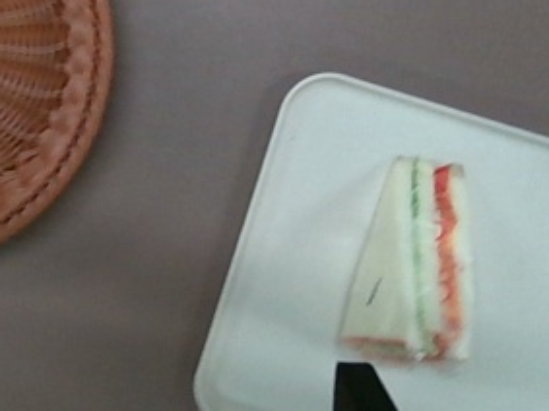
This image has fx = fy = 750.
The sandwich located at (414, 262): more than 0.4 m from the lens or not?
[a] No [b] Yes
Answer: [b] Yes
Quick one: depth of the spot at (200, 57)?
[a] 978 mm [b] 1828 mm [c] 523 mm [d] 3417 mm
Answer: [c] 523 mm
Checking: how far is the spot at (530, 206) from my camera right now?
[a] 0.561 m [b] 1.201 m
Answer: [a] 0.561 m
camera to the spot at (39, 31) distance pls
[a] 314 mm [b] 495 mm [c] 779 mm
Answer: [b] 495 mm
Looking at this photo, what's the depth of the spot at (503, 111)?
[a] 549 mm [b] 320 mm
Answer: [a] 549 mm
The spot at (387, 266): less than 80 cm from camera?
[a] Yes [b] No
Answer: [a] Yes
